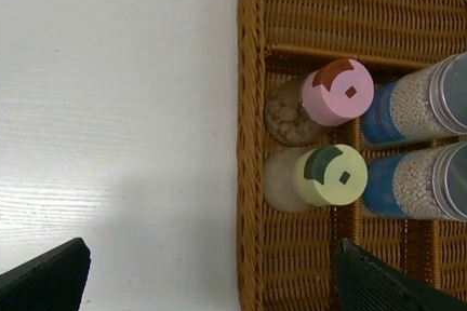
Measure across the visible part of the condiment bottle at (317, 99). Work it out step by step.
True size ≈ 4.8 cm
Edges: (305, 75), (332, 128)
Size in the image = √((332 − 305)² + (128 − 75)²) = 59 px
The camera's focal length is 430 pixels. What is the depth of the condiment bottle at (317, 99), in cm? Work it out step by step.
Distance from the camera = focal length × true size / size in the image = 430 × 4.8 / 59 = 35.0 cm
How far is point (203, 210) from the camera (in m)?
0.41
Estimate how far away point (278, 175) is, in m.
0.38
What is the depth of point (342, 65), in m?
0.33
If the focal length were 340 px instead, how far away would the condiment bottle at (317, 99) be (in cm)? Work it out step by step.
Distance from the camera = focal length × true size / size in the image = 340 × 4.8 / 59 = 27.7 cm
